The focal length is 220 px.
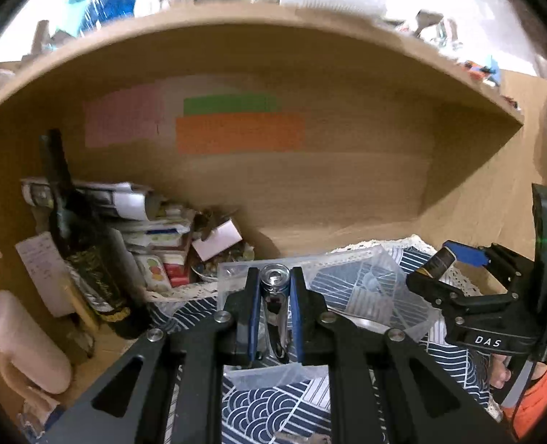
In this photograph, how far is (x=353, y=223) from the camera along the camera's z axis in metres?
0.45

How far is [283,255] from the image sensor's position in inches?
17.66

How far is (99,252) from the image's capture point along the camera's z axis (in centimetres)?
18.5

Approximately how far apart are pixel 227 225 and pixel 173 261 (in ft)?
0.31

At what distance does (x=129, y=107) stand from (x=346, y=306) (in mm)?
462

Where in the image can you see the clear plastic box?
(378,270)

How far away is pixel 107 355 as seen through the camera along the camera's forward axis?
0.679ft

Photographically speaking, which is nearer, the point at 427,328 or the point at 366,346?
the point at 366,346

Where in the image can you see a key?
[305, 440]

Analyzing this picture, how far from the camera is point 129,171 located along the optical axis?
1.012ft

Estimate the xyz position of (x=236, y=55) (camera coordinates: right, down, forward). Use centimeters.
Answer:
(-4.7, -20.8, 21.8)

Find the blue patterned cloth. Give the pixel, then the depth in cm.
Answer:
(269, 408), 18.1 cm

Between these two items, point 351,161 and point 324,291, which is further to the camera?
point 351,161

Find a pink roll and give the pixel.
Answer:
(23,343)

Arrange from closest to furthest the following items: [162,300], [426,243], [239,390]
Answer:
[239,390], [162,300], [426,243]

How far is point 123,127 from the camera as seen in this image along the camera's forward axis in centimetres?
27.1

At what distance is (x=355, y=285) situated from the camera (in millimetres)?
352

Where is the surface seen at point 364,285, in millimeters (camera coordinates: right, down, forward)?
(157, 111, 353)

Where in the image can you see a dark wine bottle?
[81,245]

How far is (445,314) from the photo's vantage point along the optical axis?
10.7 cm

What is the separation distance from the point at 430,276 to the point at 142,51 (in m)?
0.36

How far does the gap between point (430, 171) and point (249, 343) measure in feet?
1.72
